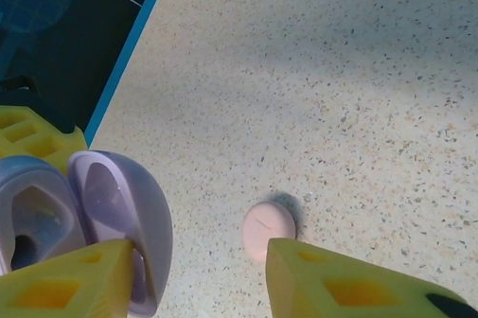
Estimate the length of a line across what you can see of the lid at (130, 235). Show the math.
Real size ≈ 4.1 cm
Edge pixels: (107, 152), (153, 315)
Size in the image = sqrt((153 - 107)^2 + (315 - 152)^2) = 169 px
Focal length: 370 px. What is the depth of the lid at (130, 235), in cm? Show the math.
Distance = focal length * real size / size in the image = 370 * 4.1 / 169 = 9.0 cm
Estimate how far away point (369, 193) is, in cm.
26.8
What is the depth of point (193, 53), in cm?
52.1
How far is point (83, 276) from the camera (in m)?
0.071
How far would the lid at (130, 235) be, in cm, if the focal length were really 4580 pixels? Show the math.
Distance = focal length * real size / size in the image = 4580 * 4.1 / 169 = 111.1 cm
